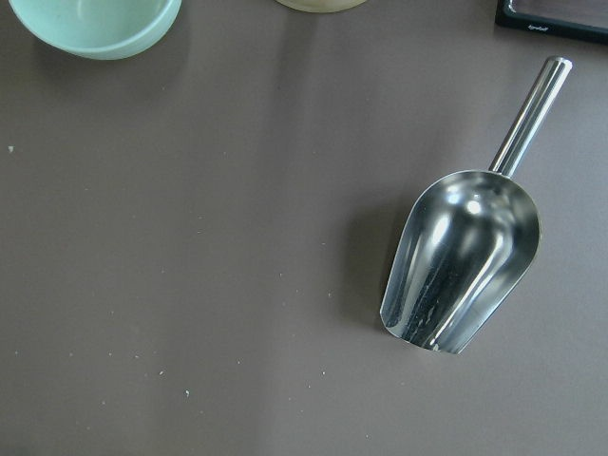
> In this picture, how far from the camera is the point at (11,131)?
About 14.8 inches
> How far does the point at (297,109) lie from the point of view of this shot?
About 14.6 inches
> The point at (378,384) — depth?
About 14.1 inches
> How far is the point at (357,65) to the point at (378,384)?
About 10.5 inches
